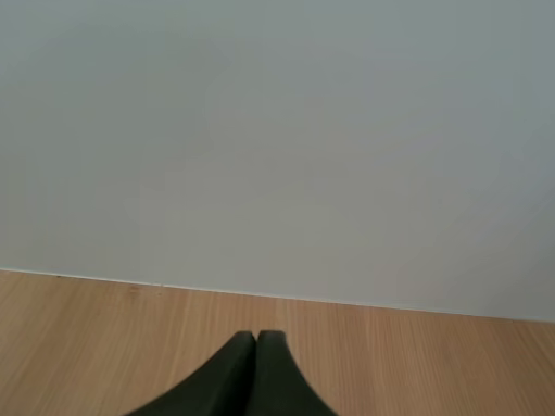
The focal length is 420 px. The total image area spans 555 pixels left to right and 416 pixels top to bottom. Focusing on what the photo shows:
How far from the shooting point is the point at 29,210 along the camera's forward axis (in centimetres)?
35.5

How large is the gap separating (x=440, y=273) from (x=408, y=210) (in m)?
0.082

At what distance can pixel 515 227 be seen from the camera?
341 mm

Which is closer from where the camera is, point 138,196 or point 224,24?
point 224,24

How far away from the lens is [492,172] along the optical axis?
312 mm

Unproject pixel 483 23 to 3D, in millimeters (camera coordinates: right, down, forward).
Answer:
(126, -113, 253)

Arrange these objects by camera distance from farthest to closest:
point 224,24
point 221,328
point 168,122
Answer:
1. point 221,328
2. point 168,122
3. point 224,24

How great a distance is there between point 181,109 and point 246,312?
0.618 feet

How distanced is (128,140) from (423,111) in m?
0.208

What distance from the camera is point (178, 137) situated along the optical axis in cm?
30.8

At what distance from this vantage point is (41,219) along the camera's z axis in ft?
1.181

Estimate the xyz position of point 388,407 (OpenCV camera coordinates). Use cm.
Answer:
(8.6, 15.7, 31.5)

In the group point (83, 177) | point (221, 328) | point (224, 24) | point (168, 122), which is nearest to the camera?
point (224, 24)

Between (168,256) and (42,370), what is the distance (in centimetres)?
12.6

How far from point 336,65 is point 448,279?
8.83 inches

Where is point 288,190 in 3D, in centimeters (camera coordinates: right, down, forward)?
(0.9, -1.3, 33.0)

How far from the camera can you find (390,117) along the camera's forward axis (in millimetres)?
291

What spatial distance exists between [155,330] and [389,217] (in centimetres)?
21.8

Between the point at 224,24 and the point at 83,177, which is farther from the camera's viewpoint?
the point at 83,177

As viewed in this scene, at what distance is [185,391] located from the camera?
0.076 metres

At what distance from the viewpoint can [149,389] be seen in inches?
12.29

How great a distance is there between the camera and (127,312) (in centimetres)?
37.2
